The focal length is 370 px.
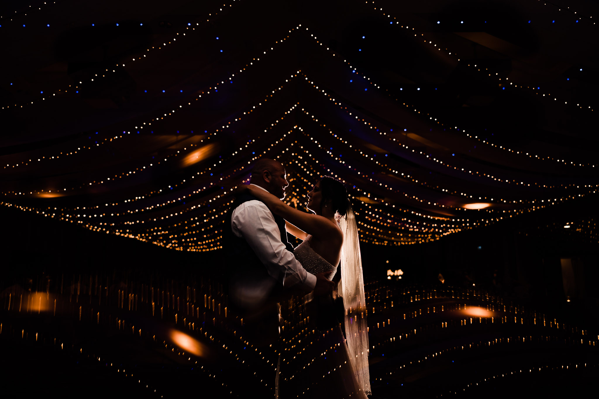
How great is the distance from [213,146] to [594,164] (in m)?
3.89

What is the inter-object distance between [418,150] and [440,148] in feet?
0.69

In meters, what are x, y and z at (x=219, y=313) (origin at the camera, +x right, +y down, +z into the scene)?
(-0.72, 1.03, 3.37)

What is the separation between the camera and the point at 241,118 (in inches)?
141

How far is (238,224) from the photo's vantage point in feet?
5.38

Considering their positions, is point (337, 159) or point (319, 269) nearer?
point (319, 269)

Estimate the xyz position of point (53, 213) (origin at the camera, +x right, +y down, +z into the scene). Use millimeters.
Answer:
(-3549, 199, 5371)

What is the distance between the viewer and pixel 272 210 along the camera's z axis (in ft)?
5.73

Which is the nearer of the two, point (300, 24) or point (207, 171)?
point (300, 24)

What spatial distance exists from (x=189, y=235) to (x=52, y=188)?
4.04 metres

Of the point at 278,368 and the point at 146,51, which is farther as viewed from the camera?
the point at 146,51

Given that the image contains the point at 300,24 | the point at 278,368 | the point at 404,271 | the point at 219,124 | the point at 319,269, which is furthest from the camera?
the point at 404,271

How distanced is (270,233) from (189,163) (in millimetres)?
2850

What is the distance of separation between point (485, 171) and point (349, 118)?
70.3 inches

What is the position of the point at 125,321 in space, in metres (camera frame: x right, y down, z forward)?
(-1.24, 0.88, 2.66)

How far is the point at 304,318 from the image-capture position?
2754 millimetres

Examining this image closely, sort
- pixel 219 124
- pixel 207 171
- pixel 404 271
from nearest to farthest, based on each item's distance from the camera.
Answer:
pixel 219 124 < pixel 207 171 < pixel 404 271

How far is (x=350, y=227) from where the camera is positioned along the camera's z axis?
2705 mm

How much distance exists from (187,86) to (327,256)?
71.5 inches

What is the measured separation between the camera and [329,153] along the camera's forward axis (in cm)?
437

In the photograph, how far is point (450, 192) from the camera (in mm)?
5098

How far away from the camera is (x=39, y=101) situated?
287cm

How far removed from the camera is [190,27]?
2492mm
